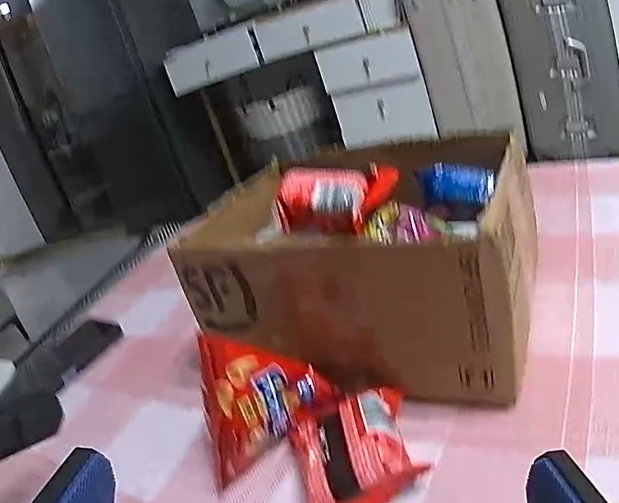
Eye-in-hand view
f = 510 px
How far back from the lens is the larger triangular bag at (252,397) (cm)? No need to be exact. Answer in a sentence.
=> The depth is 25 centimetres.
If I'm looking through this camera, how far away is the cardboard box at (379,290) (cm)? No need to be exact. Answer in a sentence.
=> It's roughly 24 centimetres from the lens.
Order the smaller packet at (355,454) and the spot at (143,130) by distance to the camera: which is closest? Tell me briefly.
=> The smaller packet at (355,454), by the look of it.
